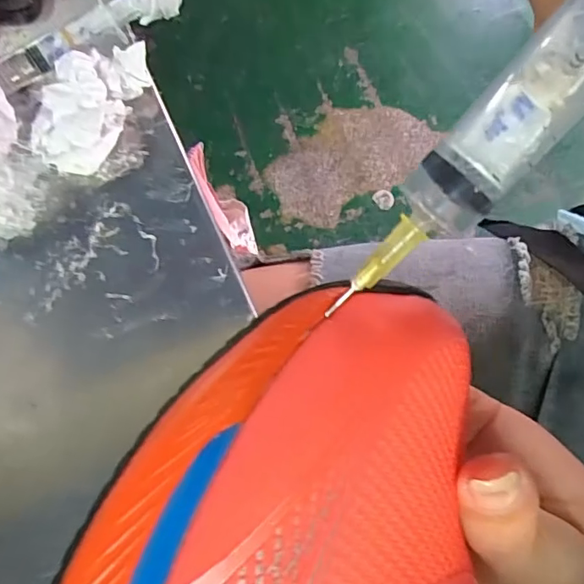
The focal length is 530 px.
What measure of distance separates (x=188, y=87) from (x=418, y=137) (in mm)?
543

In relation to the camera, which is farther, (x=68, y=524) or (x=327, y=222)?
(x=327, y=222)

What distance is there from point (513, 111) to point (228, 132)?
1165 mm

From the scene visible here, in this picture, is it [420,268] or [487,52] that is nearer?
[420,268]

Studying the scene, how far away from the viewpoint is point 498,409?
7.46 inches

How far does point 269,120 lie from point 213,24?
0.324 meters

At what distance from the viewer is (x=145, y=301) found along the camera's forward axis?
0.838 feet

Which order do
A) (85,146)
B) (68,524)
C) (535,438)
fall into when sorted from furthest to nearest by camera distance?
1. (85,146)
2. (68,524)
3. (535,438)

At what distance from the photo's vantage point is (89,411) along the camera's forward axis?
237mm

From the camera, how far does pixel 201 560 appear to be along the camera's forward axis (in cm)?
9.4

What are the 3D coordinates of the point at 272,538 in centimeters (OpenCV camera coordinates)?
(-0.4, 4.3, 9.4)

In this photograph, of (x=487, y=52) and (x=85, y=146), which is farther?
(x=487, y=52)

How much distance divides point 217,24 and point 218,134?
338mm

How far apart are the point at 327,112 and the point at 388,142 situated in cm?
15.9

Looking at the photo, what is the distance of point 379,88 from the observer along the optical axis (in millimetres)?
1248

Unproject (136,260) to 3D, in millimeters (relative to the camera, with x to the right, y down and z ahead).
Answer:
(-77, -16, 265)

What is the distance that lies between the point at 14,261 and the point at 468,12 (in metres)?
1.406

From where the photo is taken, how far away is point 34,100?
11.44 inches

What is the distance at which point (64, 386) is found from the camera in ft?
0.793

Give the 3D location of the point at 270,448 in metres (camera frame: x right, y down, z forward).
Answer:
(-0.004, 0.029, 0.100)

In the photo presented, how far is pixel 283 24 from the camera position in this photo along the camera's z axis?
1.342m

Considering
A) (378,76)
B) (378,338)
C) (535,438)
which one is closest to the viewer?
(378,338)

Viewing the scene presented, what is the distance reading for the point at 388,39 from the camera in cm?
131.0
